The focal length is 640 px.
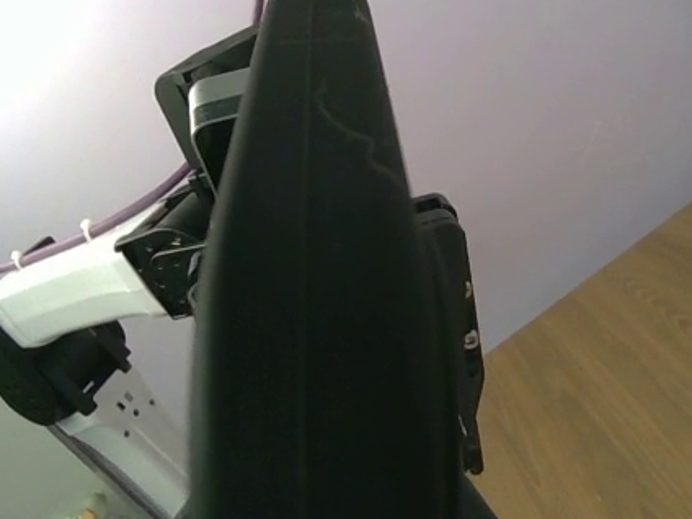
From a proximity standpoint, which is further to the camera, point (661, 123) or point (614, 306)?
point (661, 123)

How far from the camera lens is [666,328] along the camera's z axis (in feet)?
2.163

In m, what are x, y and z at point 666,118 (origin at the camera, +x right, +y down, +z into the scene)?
(0.417, -0.184, 0.824)

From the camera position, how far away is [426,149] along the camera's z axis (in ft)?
2.687

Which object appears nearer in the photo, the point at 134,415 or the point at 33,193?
the point at 134,415

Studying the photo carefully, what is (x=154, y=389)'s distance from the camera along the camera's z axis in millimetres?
893

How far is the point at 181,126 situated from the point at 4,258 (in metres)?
0.646

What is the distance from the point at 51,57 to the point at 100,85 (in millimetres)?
66

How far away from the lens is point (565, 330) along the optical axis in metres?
0.768

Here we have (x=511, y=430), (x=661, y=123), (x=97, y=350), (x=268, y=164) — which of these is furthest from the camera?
(x=661, y=123)

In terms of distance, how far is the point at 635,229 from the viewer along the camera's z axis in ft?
2.844

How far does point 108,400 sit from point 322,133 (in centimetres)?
52.6

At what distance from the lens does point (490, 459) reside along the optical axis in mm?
687

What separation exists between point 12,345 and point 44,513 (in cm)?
62.8

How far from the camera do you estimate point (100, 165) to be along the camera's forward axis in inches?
31.43

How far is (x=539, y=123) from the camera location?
0.818 meters

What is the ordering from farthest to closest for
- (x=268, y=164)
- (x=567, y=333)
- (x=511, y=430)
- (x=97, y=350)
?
(x=567, y=333) > (x=511, y=430) > (x=97, y=350) > (x=268, y=164)

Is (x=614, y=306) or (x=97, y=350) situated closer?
(x=97, y=350)

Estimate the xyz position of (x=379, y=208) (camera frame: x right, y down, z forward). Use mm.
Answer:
(3, -5, 59)

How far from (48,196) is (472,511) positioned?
2.782 feet

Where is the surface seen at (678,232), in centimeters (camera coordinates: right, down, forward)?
(39.6, -3.3, 76.8)

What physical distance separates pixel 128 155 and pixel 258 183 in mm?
793

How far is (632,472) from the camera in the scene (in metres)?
0.556
